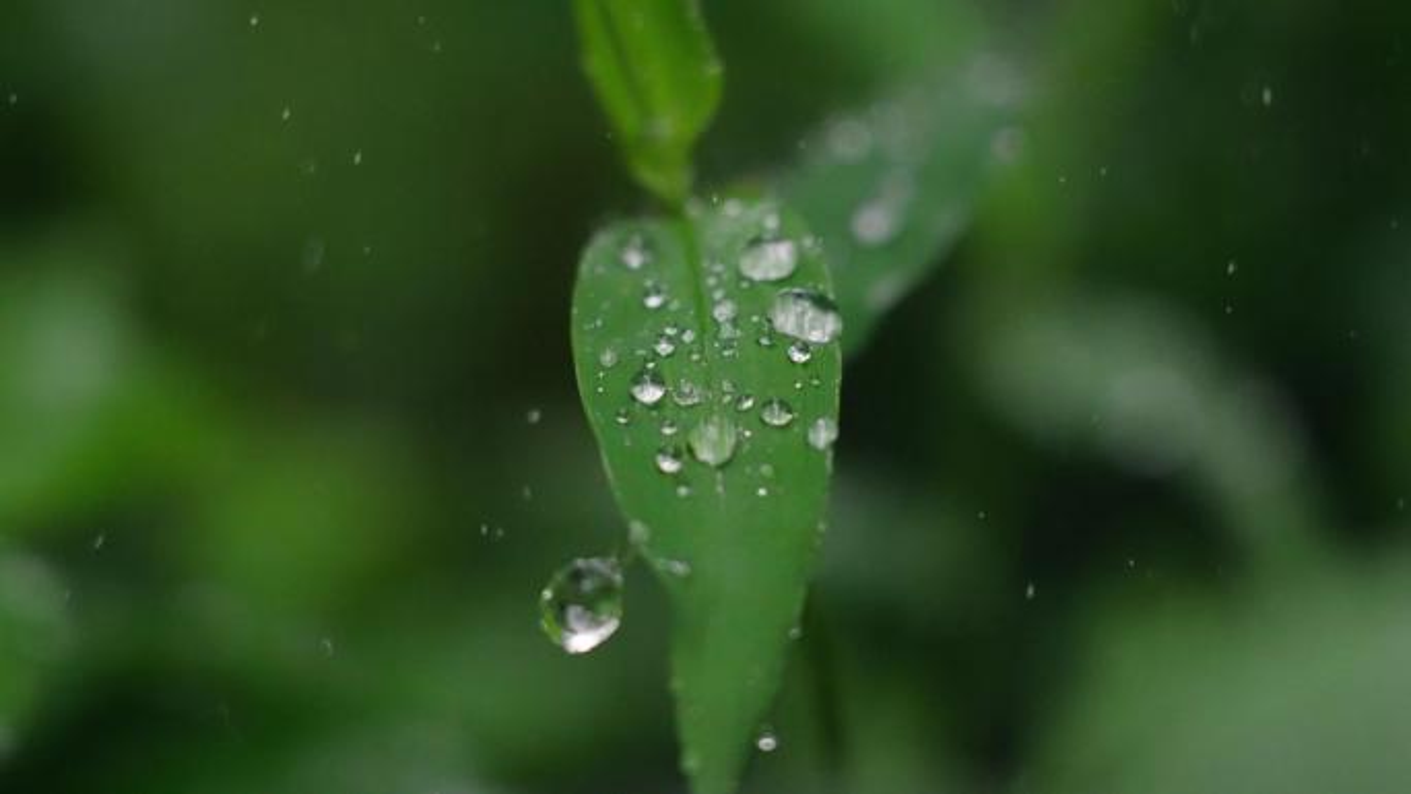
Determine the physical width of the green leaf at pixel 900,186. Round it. 1 cm
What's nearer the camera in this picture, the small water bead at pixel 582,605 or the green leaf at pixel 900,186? the small water bead
